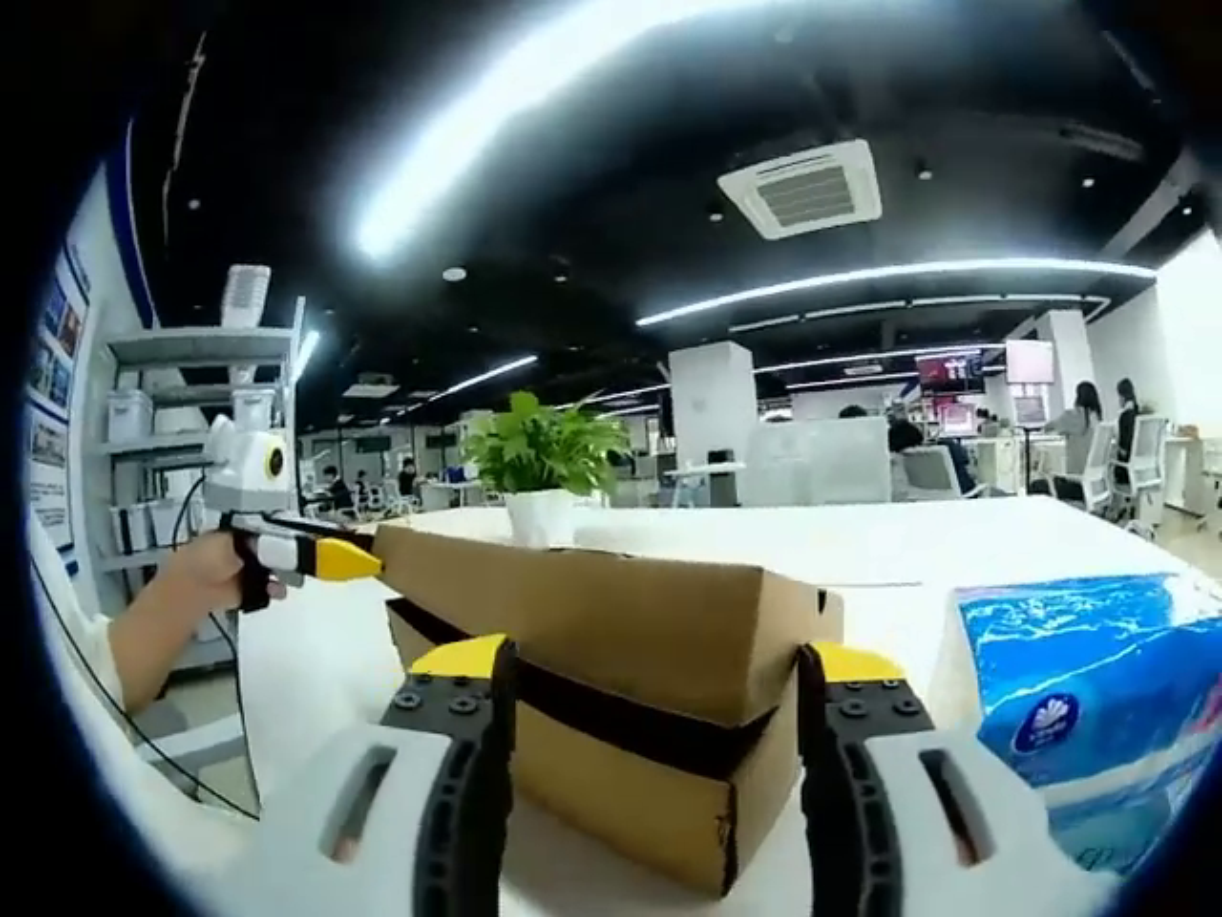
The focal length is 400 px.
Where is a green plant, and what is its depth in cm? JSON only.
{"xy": [537, 447], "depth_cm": 76.2}
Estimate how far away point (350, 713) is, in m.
0.210
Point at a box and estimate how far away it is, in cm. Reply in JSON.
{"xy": [655, 679], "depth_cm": 9.1}
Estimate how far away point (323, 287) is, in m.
2.327
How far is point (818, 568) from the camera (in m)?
0.522
